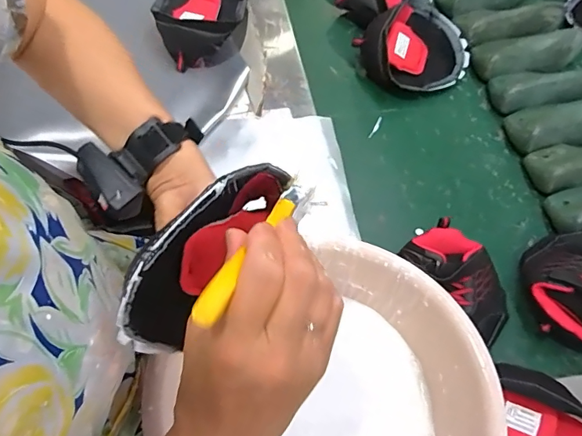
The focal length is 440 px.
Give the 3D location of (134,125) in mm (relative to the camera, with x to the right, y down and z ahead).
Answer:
(-139, -81, 386)

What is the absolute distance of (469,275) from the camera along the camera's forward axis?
55.5 cm

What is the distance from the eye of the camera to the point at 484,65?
82.1 cm

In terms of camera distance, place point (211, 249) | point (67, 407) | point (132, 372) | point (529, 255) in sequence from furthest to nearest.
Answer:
point (529, 255) > point (132, 372) > point (211, 249) > point (67, 407)

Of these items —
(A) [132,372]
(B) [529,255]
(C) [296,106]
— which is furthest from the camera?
(C) [296,106]

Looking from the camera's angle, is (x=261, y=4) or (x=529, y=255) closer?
(x=529, y=255)

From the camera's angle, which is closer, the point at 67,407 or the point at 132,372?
the point at 67,407

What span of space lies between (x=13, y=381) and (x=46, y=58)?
0.280 meters

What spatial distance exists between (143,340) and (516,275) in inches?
20.34

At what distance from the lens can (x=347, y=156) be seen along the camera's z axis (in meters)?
0.723

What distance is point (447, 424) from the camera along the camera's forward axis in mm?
429

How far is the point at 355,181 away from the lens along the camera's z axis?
699mm

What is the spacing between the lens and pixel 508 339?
1.929 ft

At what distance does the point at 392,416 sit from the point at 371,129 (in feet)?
1.507

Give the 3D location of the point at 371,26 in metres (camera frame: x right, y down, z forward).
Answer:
(0.133, -0.329, 0.822)

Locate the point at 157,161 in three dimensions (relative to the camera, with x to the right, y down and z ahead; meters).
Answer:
(-0.118, -0.049, 0.382)

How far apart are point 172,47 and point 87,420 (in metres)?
0.614

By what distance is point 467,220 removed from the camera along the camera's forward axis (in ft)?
2.209

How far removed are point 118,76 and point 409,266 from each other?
0.328 meters

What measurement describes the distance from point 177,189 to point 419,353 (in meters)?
0.308

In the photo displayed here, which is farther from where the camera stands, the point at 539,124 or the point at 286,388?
the point at 539,124

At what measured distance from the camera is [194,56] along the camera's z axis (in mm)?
737

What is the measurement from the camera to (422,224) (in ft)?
2.190
